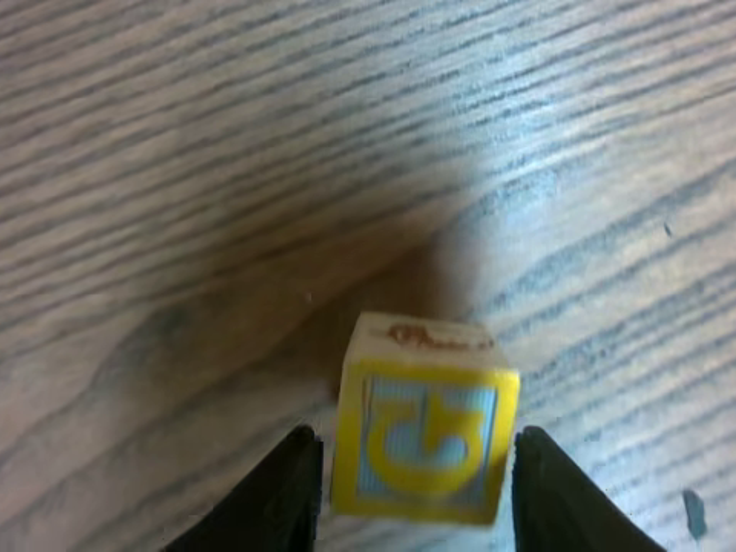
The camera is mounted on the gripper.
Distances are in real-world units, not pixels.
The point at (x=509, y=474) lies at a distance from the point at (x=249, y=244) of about 0.08 m.
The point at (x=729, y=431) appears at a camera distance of 0.11 m.
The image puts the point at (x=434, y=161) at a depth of 0.11 m.
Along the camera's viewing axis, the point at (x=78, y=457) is 0.12 m out.
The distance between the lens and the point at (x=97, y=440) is 0.12 m.
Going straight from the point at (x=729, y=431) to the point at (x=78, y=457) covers 0.15 m.
